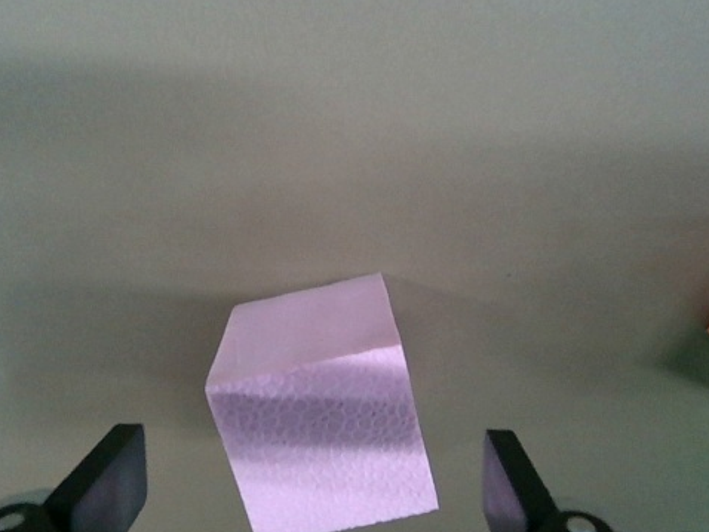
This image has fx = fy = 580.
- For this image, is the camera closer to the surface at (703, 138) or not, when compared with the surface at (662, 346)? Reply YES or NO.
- YES
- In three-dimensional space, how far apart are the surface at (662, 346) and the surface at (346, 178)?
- about 5.8 in
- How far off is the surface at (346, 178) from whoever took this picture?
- about 7.9 in
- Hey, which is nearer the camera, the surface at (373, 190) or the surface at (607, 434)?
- the surface at (373, 190)
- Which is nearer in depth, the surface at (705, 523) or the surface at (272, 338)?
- the surface at (272, 338)
